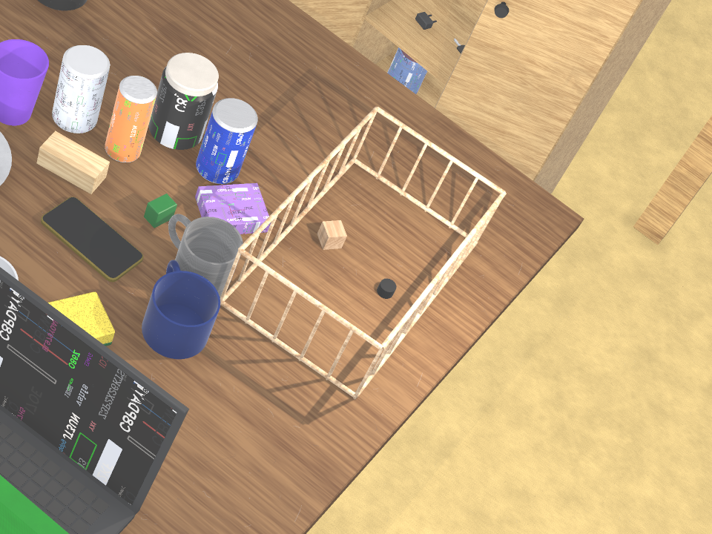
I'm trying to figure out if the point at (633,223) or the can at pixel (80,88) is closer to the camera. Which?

the can at pixel (80,88)

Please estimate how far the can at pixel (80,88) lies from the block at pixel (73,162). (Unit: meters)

about 0.11 m

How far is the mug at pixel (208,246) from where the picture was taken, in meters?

about 2.00 m

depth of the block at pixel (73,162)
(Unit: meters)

about 2.01 m

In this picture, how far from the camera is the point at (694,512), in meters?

about 2.82 m

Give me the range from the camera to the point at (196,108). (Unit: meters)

about 2.06 m

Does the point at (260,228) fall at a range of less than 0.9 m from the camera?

no

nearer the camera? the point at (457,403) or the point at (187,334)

the point at (187,334)

